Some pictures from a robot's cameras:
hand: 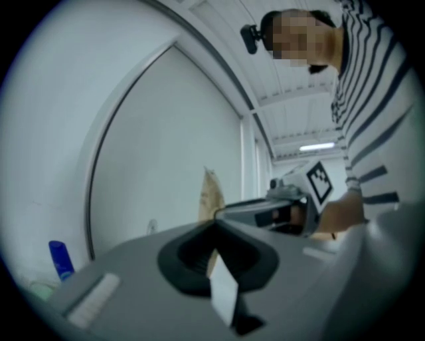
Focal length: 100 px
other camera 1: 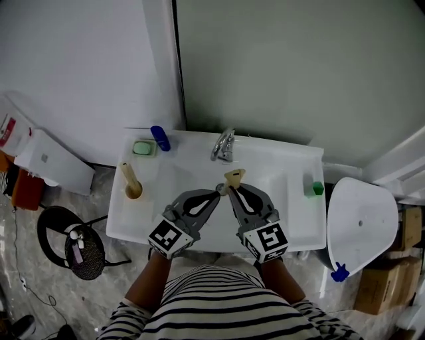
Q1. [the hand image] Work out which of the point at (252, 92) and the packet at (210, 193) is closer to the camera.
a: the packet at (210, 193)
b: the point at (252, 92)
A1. a

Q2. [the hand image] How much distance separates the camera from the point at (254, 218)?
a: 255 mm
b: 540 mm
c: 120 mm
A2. c

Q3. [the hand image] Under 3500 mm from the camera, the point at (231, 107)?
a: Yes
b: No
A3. a

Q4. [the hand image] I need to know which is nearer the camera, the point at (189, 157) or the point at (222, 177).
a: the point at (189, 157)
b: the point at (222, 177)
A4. a

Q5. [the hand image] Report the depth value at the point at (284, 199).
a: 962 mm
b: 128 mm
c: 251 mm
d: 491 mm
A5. b

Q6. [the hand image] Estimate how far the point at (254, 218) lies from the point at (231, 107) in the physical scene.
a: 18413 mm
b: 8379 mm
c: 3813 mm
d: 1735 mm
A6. d

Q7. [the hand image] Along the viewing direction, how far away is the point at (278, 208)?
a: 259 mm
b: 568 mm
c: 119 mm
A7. c

